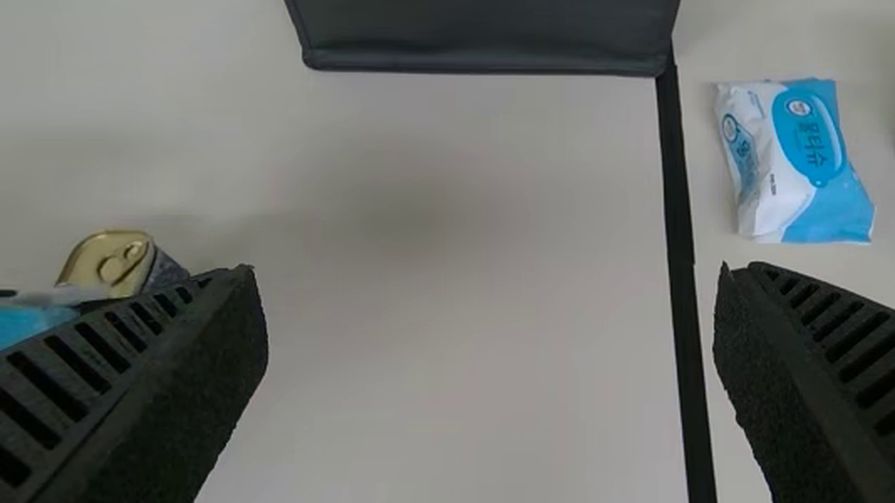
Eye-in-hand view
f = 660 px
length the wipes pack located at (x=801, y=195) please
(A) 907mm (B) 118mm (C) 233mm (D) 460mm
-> (B)
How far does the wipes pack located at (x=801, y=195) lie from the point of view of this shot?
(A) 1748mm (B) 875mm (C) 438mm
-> (C)
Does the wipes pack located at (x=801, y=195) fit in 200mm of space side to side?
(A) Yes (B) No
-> (A)
